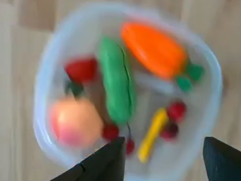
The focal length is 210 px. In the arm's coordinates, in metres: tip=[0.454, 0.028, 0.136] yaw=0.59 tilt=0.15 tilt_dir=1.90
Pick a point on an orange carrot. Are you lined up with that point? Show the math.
Orange carrot: pixel (154, 48)
Going straight down, the gripper lands at: (153, 102)
Gap right in the picture: about -0.001 m
Gap up in the picture: about 0.057 m
Picture right, in the arm's axes = (cos(yaw), sin(yaw)) = (cos(0.59), sin(0.59)) = (0.831, 0.556)
Picture up, in the arm's axes = (-sin(yaw), cos(yaw)) = (-0.556, 0.831)
Move = gap right * picture right + gap up * picture up = -0.001 * (0.831, 0.556) + 0.057 * (-0.556, 0.831) = (-0.033, 0.047) m
Goal = tip + move = (0.454, 0.028) + (-0.033, 0.047) = (0.421, 0.075) m
Distance to move = sqrt((-0.033)^2 + 0.047^2) = 0.057 m
Lined up (within 0.02 m)? 0.057 >= 0.02, so no
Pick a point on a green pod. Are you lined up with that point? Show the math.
Green pod: pixel (118, 79)
Going straight down, the gripper lands at: (153, 102)
Gap right in the picture: about -0.035 m
Gap up in the picture: about 0.030 m
Picture right, in the arm's axes = (cos(yaw), sin(yaw)) = (cos(0.59), sin(0.59)) = (0.831, 0.556)
Picture up, in the arm's axes = (-sin(yaw), cos(yaw)) = (-0.556, 0.831)
Move = gap right * picture right + gap up * picture up = -0.035 * (0.831, 0.556) + 0.030 * (-0.556, 0.831) = (-0.046, 0.005) m
Goal = tip + move = (0.454, 0.028) + (-0.046, 0.005) = (0.408, 0.033) m
Distance to move = sqrt((-0.046)^2 + 0.005^2) = 0.046 m
Lined up (within 0.02 m)? 0.046 >= 0.02, so no
